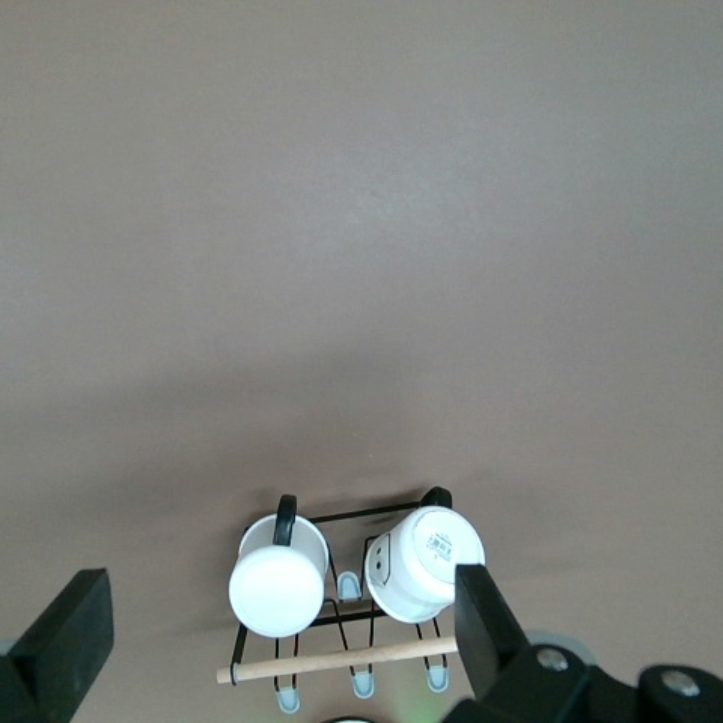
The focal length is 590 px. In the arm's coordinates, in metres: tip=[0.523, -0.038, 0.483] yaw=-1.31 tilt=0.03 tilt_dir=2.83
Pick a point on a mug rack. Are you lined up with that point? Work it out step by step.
Mug rack: pixel (283, 669)
Going straight down, the gripper lands at: (316, 356)
Error right in the picture ≈ -0.029 m
Error up in the picture ≈ -0.260 m
Picture right, in the arm's axes = (cos(yaw), sin(yaw)) = (cos(-1.31), sin(-1.31)) = (0.258, -0.966)
Picture up, in the arm's axes = (-sin(yaw), cos(yaw)) = (0.966, 0.258)
Move = error right × picture right + error up × picture up = -0.029 × (0.258, -0.966) + (-0.260) × (0.966, 0.258) = (-0.259, -0.039) m
Target = tip + move = (0.523, -0.038) + (-0.259, -0.039) = (0.264, -0.077) m
Distance to move = √((-0.259)² + (-0.039)²) = 0.262 m
Lined up (within 0.02 m)? 0.262 ≥ 0.02, so no
